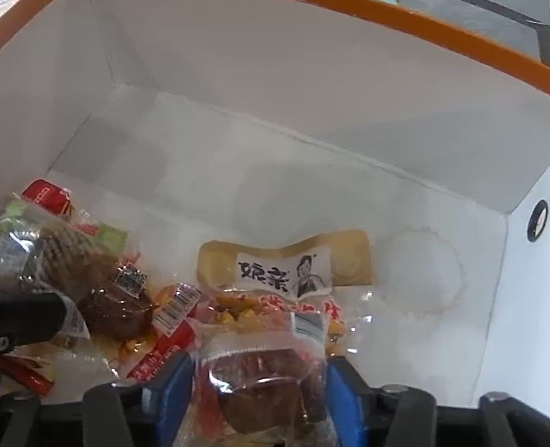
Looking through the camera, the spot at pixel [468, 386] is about 22.0 centimeters away.
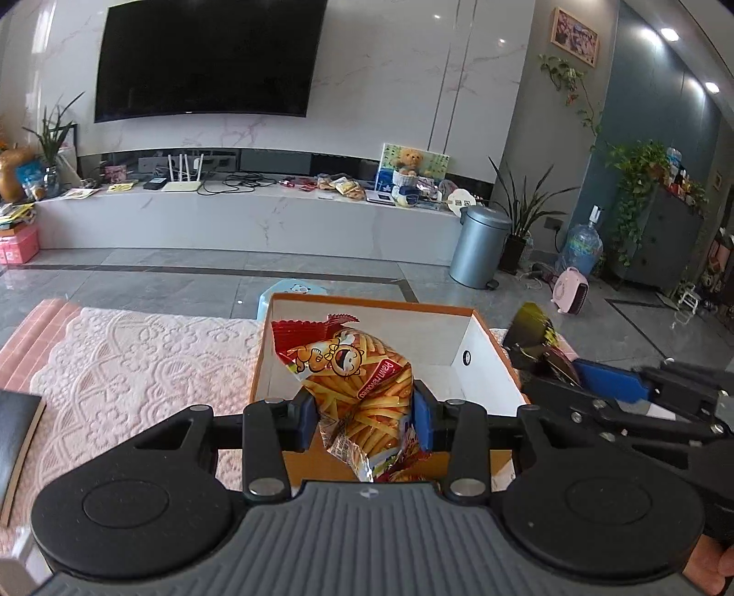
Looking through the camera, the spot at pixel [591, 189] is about 200.5 centimeters away.
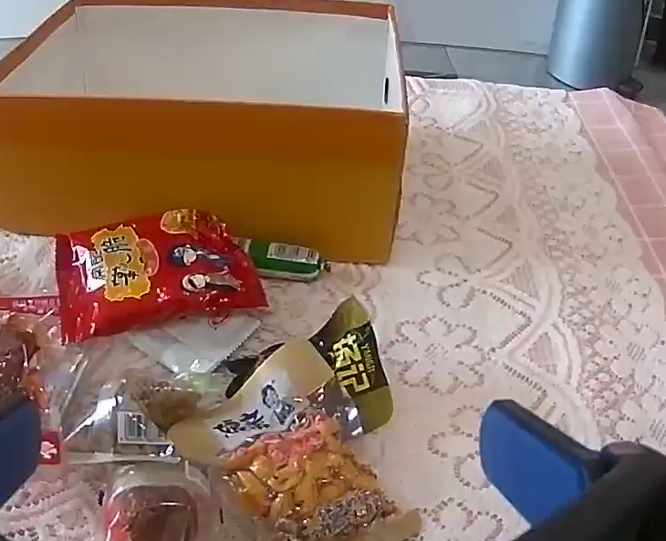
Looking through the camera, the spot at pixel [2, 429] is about 10.7 centimeters away.
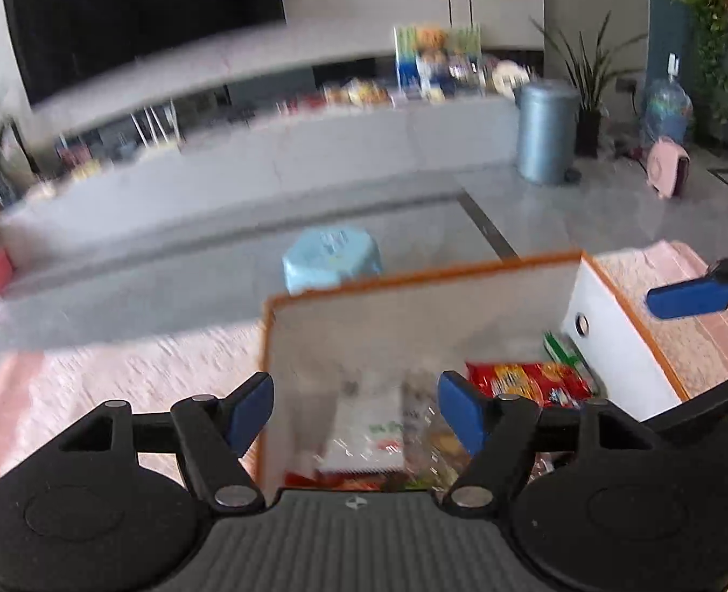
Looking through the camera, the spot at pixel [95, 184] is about 132.1 centimeters away.
